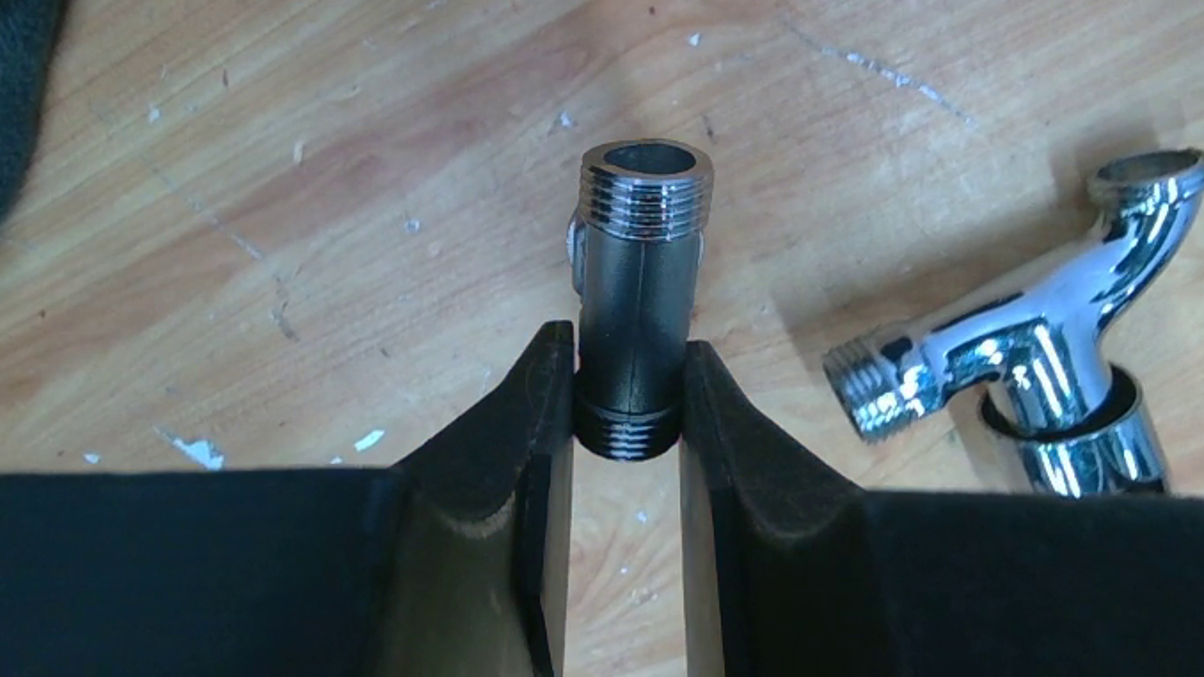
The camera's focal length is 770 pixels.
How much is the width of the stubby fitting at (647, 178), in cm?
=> I'd say 2 cm.
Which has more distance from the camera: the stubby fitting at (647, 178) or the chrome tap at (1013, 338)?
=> Looks like the chrome tap.
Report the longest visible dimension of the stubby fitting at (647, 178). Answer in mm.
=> Estimated 53 mm.
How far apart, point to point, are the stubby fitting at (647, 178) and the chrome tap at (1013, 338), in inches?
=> Somewhere around 3 in.
